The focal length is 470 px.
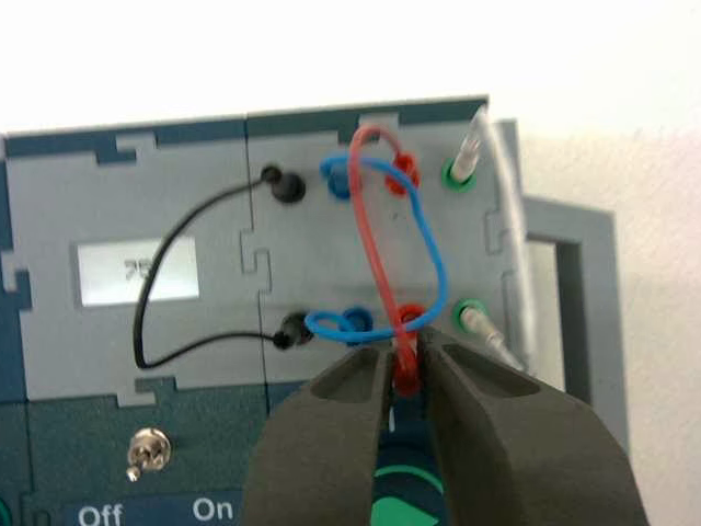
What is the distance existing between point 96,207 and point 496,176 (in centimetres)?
16.8

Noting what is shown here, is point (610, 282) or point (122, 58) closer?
point (610, 282)

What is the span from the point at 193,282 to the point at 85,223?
0.169ft

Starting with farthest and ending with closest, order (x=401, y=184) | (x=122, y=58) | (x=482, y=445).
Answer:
(x=122, y=58) → (x=401, y=184) → (x=482, y=445)

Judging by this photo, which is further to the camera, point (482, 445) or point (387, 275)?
point (387, 275)

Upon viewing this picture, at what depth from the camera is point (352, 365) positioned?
0.342ft

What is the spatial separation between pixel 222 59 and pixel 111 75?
6.1cm

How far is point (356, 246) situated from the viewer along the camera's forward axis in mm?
195

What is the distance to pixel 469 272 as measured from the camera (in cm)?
19.2

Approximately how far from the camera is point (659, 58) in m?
0.26

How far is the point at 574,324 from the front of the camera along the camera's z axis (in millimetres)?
196

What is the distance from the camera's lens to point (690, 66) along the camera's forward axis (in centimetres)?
26.1

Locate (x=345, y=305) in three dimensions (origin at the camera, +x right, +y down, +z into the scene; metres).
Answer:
(-0.002, 0.018, 0.195)

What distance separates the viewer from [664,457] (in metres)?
0.27

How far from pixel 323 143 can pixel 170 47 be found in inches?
4.99

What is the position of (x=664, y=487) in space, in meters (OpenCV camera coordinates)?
(0.187, 0.134, 0.265)

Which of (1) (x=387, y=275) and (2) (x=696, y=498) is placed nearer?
(1) (x=387, y=275)

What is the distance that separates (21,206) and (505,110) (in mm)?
244

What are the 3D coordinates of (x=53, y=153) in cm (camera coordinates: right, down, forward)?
(-12.4, -4.6, 20.0)

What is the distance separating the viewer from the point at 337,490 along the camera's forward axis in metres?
0.07

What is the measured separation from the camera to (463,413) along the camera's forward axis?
93 mm

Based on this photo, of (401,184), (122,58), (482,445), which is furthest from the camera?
(122,58)

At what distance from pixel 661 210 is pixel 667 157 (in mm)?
32
